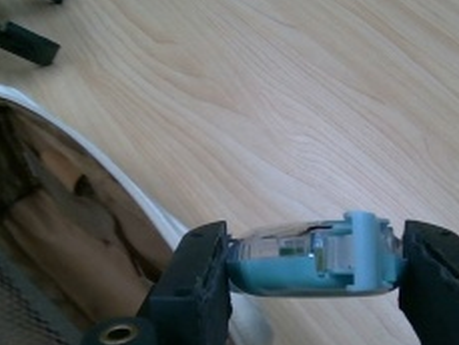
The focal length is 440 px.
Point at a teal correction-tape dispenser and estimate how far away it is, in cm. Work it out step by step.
Position in the image: (323, 257)
Edges: (312, 224), (317, 296)
Apparent size = sqrt((317 - 312)^2 + (296 - 224)^2) = 72 px
Actual size: about 1.4 cm
Depth = focal length * actual size / apparent size = 440 * 1.4 / 72 = 8.6 cm
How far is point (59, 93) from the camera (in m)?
0.354
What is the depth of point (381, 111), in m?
0.346
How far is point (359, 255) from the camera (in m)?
0.082
